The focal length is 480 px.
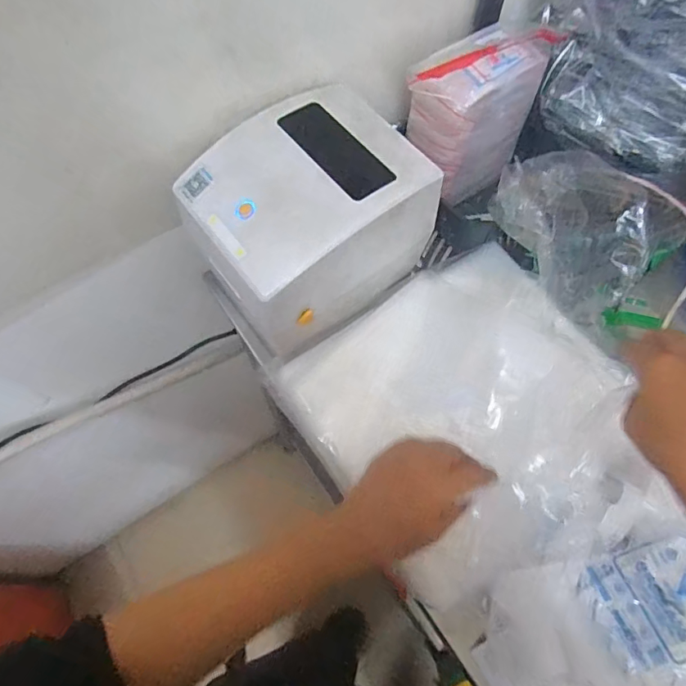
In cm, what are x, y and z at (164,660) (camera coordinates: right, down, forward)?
(-11.7, 20.8, 31.4)

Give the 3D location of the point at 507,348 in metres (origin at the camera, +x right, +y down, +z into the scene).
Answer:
(0.161, 0.005, 0.466)

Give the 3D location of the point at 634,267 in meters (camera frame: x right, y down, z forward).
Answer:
(0.339, -0.088, 0.557)

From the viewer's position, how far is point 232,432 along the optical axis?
1.225 m

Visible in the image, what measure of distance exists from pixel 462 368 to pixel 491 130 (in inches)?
10.93

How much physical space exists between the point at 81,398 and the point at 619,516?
2.249 ft

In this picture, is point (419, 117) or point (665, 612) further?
point (419, 117)

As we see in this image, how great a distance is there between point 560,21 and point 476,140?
0.169m

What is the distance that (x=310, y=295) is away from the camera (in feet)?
1.456

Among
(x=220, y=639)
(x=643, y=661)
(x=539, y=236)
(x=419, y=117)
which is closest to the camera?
(x=220, y=639)

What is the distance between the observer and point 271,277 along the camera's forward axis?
0.412 metres

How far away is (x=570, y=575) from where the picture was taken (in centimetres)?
40.5

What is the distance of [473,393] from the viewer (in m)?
0.467

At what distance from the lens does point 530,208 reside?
0.482 metres

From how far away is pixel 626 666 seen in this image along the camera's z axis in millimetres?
372

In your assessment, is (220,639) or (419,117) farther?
(419,117)

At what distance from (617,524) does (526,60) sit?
46.0cm

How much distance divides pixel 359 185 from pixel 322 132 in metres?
0.073

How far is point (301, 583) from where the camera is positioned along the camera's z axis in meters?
0.354

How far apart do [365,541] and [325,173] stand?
0.312 metres

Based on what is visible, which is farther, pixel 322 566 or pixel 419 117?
pixel 419 117

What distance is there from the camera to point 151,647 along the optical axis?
0.316 m

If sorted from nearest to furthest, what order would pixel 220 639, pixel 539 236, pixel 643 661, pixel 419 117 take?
pixel 220 639, pixel 643 661, pixel 539 236, pixel 419 117
